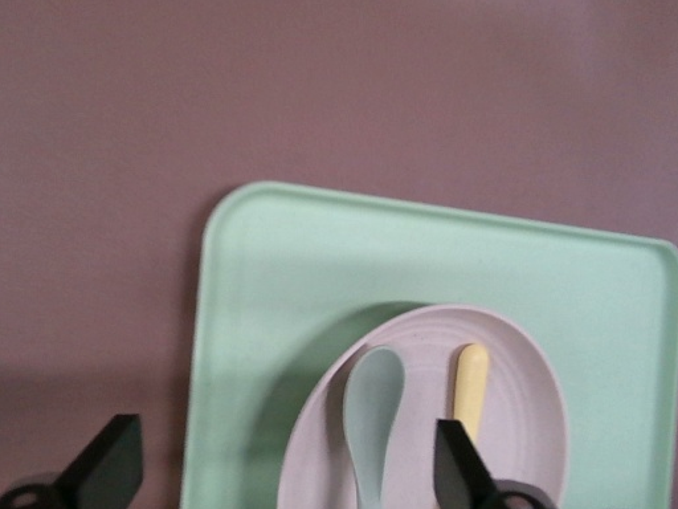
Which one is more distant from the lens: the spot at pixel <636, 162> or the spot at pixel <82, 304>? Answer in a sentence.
It's the spot at pixel <636, 162>.
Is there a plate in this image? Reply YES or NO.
YES.
